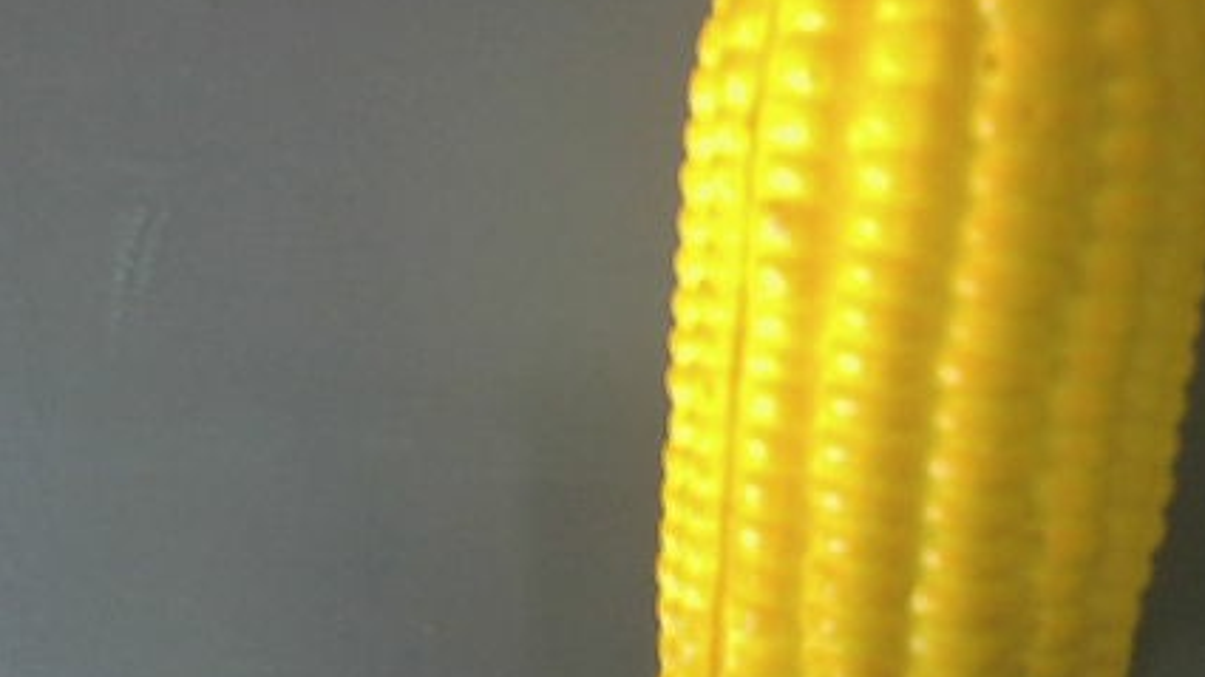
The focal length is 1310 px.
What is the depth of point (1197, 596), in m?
0.162
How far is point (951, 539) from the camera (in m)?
0.111
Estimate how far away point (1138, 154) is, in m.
0.105
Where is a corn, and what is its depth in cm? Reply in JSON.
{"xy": [956, 137], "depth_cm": 10.3}
